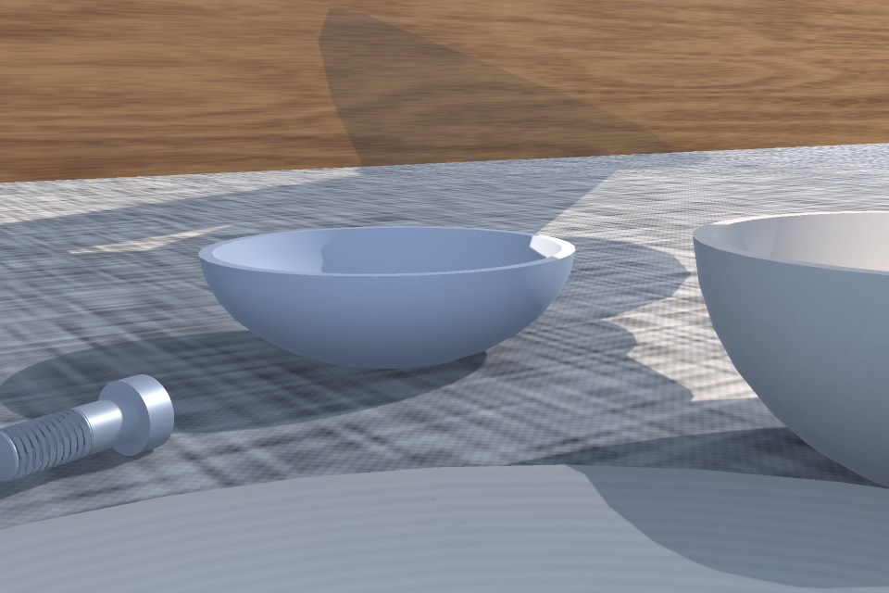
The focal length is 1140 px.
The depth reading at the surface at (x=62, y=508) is 162 mm.
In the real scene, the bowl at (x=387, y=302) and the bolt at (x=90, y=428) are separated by 64 mm, point to point.
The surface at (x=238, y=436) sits 196 mm from the camera.
